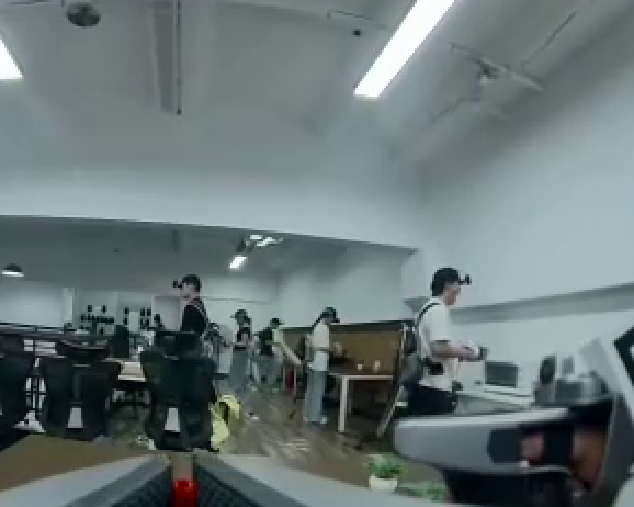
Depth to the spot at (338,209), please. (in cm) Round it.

358

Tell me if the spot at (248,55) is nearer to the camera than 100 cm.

no

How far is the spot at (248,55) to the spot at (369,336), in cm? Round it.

371

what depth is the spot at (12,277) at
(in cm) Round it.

331

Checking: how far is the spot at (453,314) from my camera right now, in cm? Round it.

356

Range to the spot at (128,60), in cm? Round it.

252

